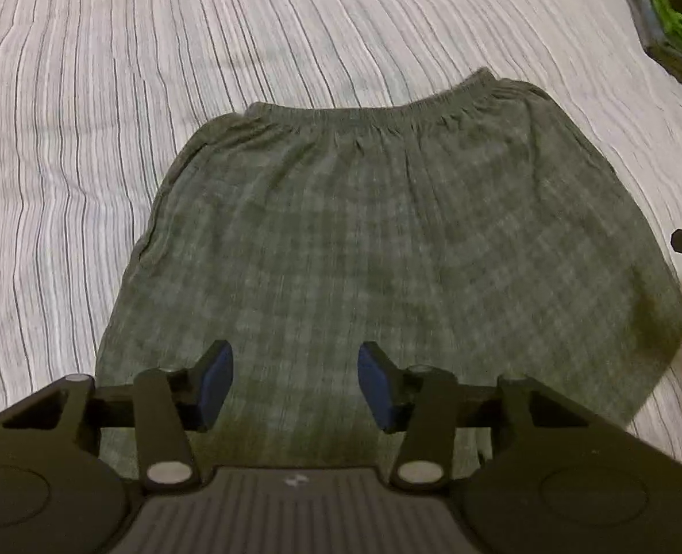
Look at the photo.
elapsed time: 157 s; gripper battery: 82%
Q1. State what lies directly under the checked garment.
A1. A striped white fabric

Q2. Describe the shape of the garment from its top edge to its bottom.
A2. It is narrow at the waist and flares out wider toward the bottom.

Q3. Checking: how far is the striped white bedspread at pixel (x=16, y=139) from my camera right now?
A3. 30.6 cm

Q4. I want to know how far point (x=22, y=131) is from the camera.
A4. 31.0 cm

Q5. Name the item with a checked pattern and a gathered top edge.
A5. It is a garment with an elastic waist, which looks like a pair of shorts or a skirt.

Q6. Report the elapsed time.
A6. The elapsed time is 157 s.

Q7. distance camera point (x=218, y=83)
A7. 37.1 cm

